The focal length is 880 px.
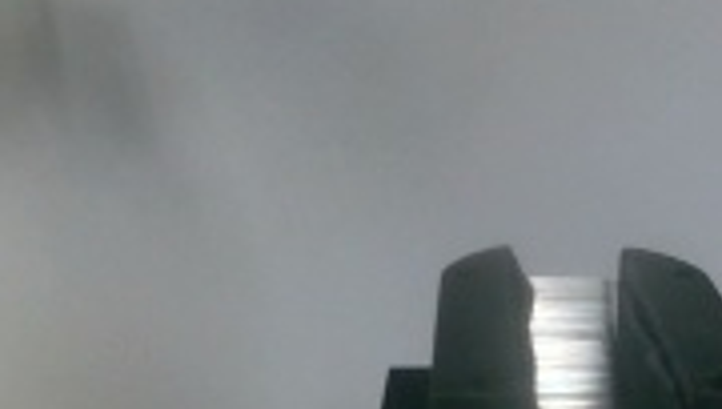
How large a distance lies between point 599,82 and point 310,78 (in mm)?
93

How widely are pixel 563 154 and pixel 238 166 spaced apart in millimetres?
97

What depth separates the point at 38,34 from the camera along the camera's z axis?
1.089ft

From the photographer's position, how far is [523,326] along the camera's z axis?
0.086 metres

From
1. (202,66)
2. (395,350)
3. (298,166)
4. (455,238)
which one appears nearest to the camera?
(395,350)

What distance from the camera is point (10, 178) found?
283 mm

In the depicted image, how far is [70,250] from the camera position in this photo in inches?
10.17

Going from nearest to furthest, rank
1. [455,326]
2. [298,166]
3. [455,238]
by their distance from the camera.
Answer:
[455,326] < [455,238] < [298,166]

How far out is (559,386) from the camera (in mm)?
90

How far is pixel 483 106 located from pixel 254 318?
9.6 cm

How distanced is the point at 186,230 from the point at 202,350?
1.68 inches

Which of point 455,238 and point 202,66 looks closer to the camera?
point 455,238

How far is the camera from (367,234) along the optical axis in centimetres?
24.3

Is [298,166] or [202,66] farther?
[202,66]

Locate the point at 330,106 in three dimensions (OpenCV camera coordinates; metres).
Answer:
(-0.008, -0.030, 0.281)

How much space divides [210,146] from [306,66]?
0.044 m

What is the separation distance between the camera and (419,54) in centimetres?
29.1

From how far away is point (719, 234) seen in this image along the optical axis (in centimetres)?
22.1

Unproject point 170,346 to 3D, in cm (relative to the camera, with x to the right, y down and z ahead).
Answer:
(-4.8, 3.7, 22.9)

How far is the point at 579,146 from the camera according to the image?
0.824 feet

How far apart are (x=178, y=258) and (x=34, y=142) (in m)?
0.076

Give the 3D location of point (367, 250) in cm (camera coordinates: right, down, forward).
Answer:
(0.2, 1.3, 23.9)

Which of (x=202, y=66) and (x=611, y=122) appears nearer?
(x=611, y=122)
